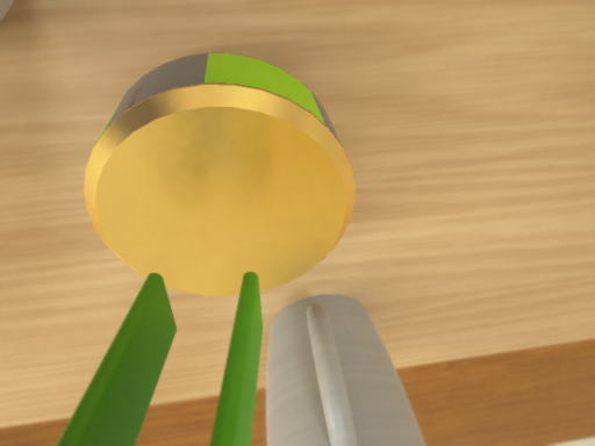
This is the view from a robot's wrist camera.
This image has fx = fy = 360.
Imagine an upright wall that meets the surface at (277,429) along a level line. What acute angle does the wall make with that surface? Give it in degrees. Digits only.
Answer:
2
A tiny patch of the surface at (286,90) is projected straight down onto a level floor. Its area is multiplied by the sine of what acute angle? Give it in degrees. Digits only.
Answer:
0
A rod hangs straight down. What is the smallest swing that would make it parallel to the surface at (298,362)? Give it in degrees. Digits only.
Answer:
5
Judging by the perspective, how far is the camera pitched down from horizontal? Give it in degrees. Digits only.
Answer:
48
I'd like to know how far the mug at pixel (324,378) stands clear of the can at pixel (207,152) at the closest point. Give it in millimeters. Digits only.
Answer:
24
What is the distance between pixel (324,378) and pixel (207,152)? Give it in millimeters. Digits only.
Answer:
92
